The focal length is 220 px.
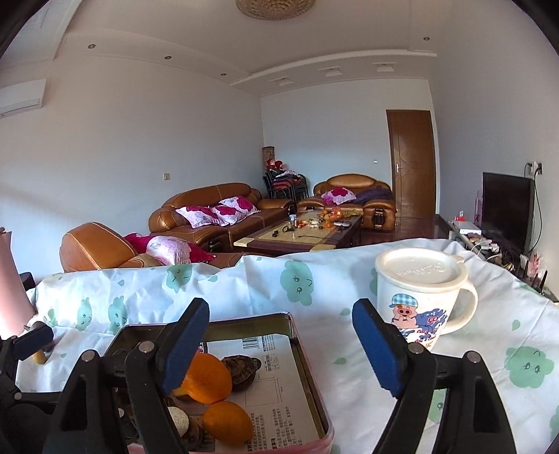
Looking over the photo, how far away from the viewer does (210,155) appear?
10.936ft

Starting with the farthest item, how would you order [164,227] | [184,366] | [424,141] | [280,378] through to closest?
[424,141] → [164,227] → [280,378] → [184,366]

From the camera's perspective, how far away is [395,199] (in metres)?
3.822

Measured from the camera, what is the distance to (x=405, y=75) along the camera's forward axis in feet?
9.813

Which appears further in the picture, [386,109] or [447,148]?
[386,109]

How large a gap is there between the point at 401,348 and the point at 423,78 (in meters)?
4.962

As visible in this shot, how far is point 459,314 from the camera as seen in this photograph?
182mm

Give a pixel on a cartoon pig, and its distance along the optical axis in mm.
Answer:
(404, 316), 165 mm

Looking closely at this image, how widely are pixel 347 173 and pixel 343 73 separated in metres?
1.980

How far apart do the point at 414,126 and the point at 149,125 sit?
4333 mm

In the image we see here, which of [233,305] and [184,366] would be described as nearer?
[184,366]

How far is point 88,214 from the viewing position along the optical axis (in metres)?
1.724

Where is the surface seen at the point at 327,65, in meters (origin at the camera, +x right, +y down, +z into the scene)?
(0.800, -2.759, 3.006)

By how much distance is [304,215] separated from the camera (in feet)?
7.709

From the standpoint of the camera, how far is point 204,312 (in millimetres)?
97

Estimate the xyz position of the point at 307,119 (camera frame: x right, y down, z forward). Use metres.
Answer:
(0.561, -2.195, 4.164)

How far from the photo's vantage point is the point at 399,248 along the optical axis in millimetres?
226

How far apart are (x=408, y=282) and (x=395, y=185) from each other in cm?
425.1
